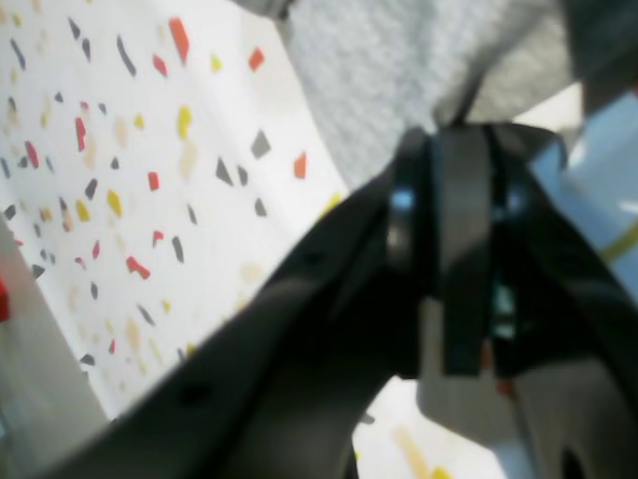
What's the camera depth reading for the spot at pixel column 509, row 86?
I'd estimate 99 millimeters.

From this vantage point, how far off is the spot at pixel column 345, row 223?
Estimated at 95 millimeters.

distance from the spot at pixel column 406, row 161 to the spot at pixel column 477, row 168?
Roughly 12 millimeters.

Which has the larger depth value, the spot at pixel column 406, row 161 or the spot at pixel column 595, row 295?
The spot at pixel column 406, row 161 is farther.

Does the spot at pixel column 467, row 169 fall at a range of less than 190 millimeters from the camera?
Yes

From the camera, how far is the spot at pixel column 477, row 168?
It's about 90 millimeters away.

